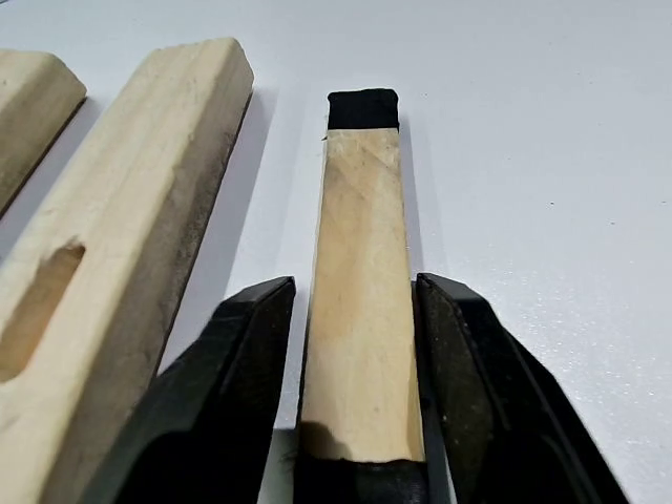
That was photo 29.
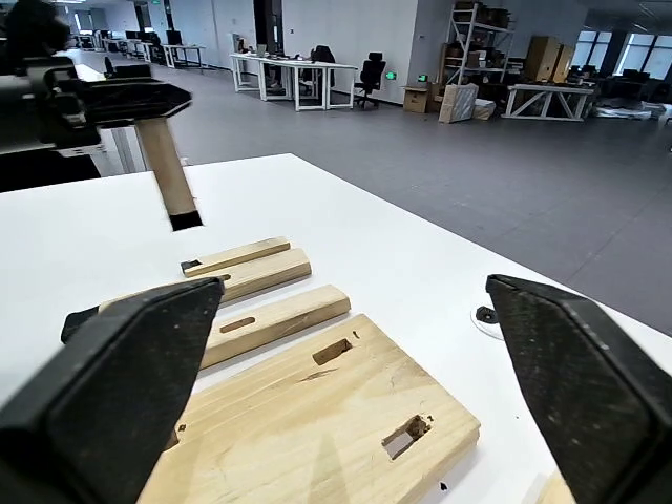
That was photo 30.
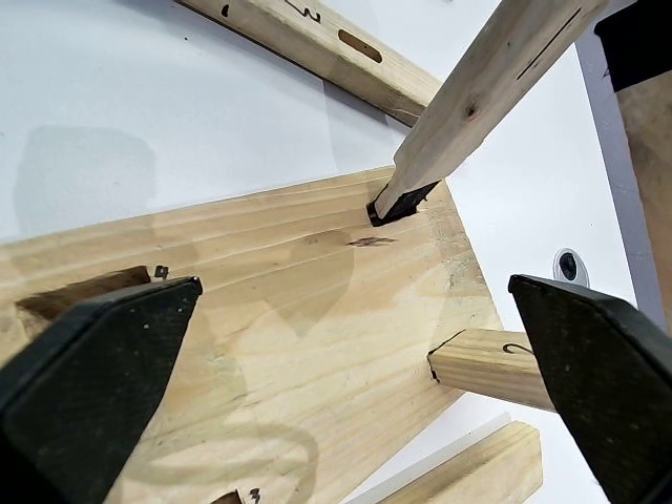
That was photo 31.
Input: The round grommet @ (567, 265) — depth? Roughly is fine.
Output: Roughly 31 cm.
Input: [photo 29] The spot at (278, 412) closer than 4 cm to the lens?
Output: No.
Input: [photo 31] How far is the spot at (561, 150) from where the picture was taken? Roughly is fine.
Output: Depth: 35 cm.
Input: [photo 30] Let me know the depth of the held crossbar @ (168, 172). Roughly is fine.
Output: It's roughly 27 cm from the lens.
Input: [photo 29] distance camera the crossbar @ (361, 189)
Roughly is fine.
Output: The camera is 11 cm from the crossbar @ (361, 189).
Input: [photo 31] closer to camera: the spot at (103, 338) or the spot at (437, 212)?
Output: Pretty sure it's the spot at (103, 338).
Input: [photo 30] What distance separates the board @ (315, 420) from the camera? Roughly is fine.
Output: 22 cm or so.
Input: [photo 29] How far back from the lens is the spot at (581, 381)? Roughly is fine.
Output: The depth is 9 cm.
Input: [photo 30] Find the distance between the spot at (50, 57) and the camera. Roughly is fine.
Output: 20 cm from the camera.
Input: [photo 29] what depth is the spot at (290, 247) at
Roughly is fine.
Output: It's about 12 cm away.
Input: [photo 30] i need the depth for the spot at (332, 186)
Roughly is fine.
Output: Somewhere near 67 cm.
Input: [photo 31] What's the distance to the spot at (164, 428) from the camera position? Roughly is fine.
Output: About 11 cm.
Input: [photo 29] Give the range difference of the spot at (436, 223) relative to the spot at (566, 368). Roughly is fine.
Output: Approximately 3 cm.
